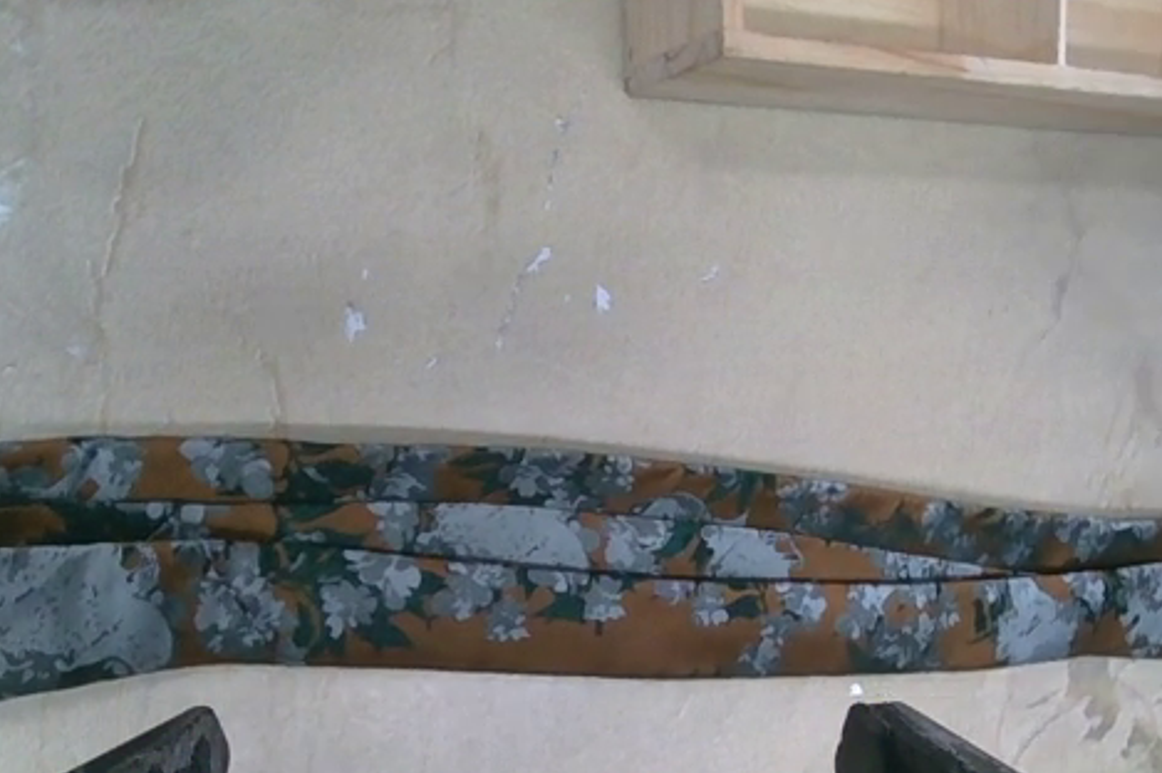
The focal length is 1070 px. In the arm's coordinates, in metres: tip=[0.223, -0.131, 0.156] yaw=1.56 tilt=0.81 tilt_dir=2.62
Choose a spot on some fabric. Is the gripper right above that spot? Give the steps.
Fabric: pixel (55, 563)
Where the gripper would land: (327, 578)
Offset right in the picture: about -0.060 m
Offset up in the picture: about 0.011 m
Picture right, in the arm's axes = (cos(yaw), sin(yaw)) = (cos(1.56), sin(1.56)) = (0.011, 1.000)
Picture up, in the arm's axes = (-sin(yaw), cos(yaw)) = (-1.000, 0.011)
Move = offset right * picture right + offset up * picture up = -0.060 * (0.011, 1.000) + 0.011 * (-1.000, 0.011) = (-0.012, -0.060) m
Goal = tip + move = (0.223, -0.131) + (-0.012, -0.060) = (0.211, -0.191) m
Length of the move = sqrt((-0.012)^2 + (-0.060)^2) = 0.061 m
Lined up (within 0.02 m)? 0.061 >= 0.02, so no
